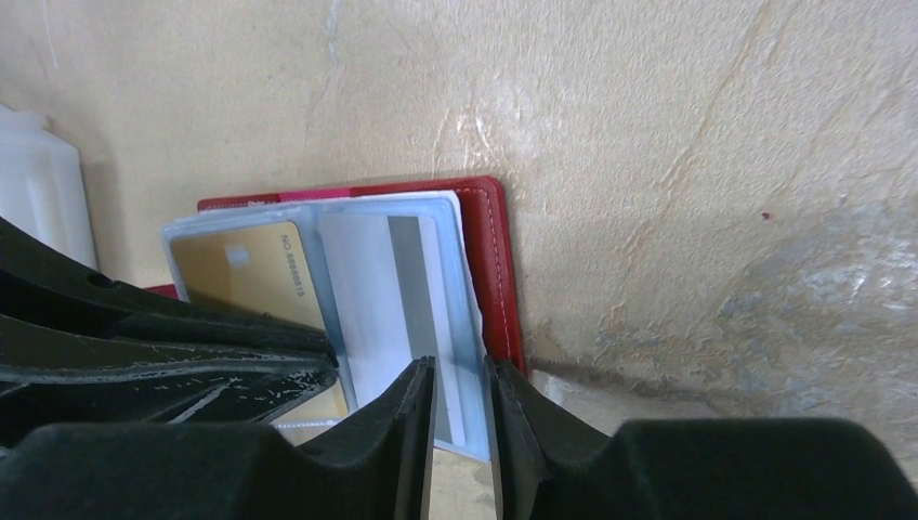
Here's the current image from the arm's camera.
Compute the distance from the fingertips to the yellow card. 9.8 centimeters.
For alignment with the red card holder at column 480, row 190, what lateral step should the arm take? 0.7 centimeters to the right.
Along the tool's pointing axis, how far past the tip is the red card holder at column 480, row 190? 3.6 centimeters.
